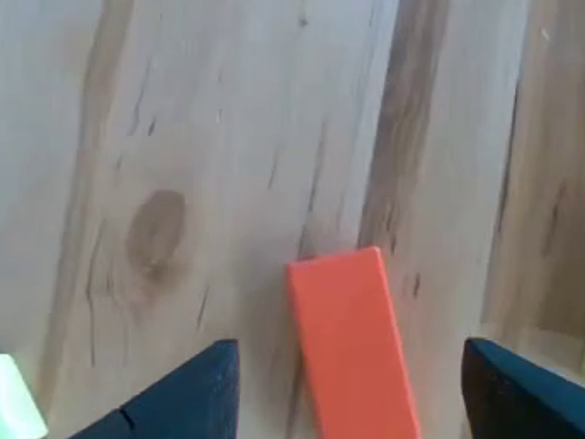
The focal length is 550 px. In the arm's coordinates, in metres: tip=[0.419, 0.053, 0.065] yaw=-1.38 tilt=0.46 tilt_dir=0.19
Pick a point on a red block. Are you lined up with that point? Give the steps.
Red block: at (352, 353)
Going straight down, the gripper lands at: (339, 347)
Offset right in the image: about 0.004 m
Offset up in the image: about -0.002 m
Image right, in the arm's axes = (cos(yaw), sin(yaw)) = (cos(-1.38), sin(-1.38)) = (0.190, -0.982)
Image up, in the arm's axes = (-sin(yaw), cos(yaw)) = (0.982, 0.190)
Move = offset right * image right + offset up * image up = 0.004 * (0.190, -0.982) + (-0.002) * (0.982, 0.190) = (-0.001, -0.004) m
New position = tip + move = (0.419, 0.053) + (-0.001, -0.004) = (0.418, 0.049) m
Length of the move = sqrt((-0.001)^2 + (-0.004)^2) = 0.004 m
Lined up (within 0.02 m)? 0.004 < 0.02, so yes
